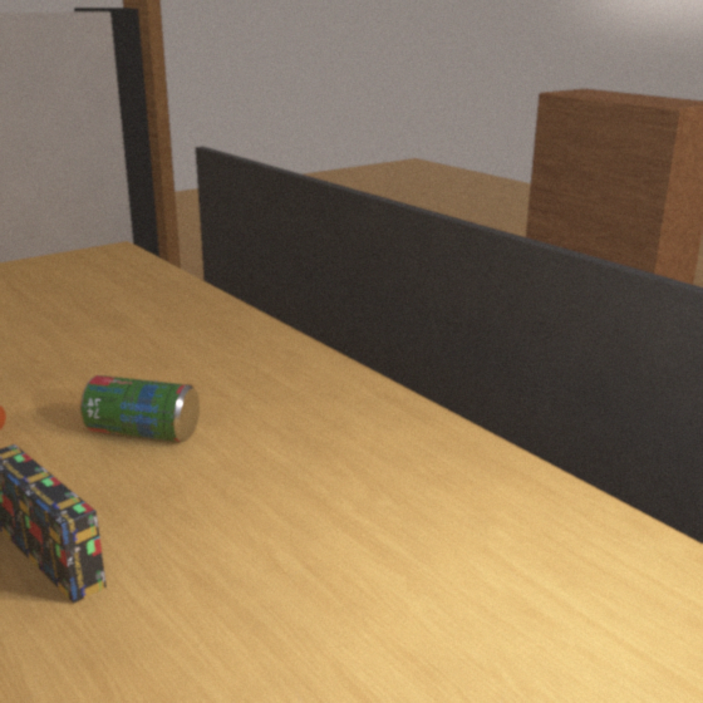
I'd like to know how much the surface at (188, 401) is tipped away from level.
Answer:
~88°
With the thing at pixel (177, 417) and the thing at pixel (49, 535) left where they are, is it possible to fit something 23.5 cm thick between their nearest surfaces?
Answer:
no
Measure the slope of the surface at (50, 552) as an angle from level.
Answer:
~90°
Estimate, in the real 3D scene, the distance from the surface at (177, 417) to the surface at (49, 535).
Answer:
~24.6 cm
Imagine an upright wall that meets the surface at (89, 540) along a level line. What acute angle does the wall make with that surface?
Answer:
~0°
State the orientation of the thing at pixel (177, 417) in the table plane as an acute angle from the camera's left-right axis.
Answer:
~13°
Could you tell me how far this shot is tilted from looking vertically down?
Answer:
~67°
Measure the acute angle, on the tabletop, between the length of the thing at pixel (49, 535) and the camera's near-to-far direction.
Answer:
~45°
